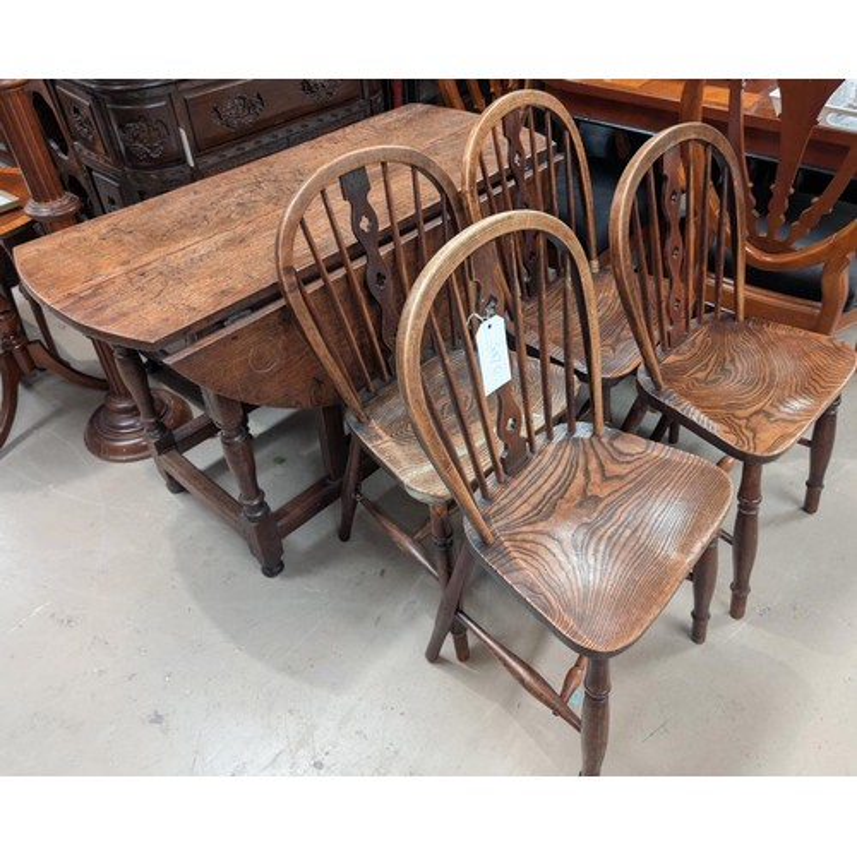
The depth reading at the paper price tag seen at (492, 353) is 5.9 ft.
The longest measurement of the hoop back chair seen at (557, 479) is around 3.0 ft.
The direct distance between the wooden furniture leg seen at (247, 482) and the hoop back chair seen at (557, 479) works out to 2.1 ft.
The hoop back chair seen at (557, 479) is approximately 1.2 ft in width.
